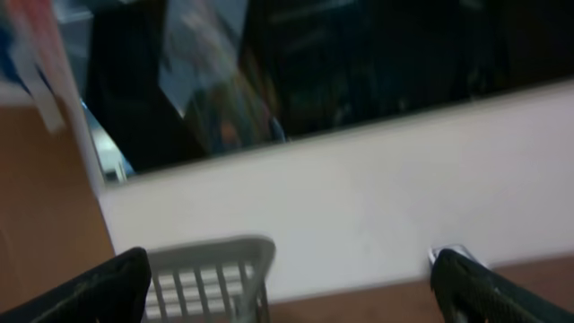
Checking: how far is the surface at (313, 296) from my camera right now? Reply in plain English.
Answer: 0.699 m or so.
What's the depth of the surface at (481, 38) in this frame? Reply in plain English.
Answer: About 0.649 m.
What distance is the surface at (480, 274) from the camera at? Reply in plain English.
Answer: Maybe 0.073 m.
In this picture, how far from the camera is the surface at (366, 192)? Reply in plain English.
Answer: Roughly 0.669 m from the viewpoint.
